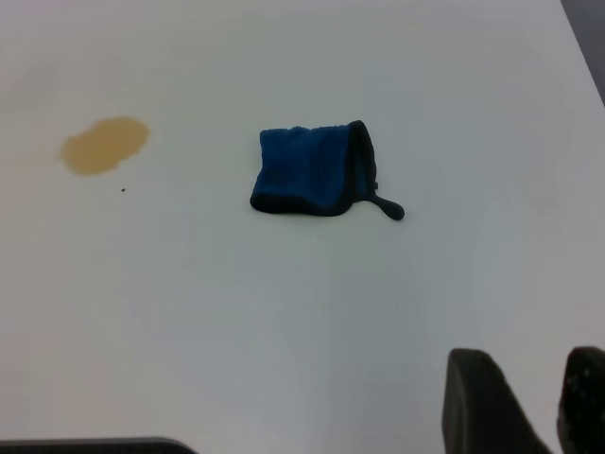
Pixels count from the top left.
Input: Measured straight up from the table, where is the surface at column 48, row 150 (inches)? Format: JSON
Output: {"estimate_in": 0}
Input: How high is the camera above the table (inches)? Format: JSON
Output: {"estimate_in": 18}
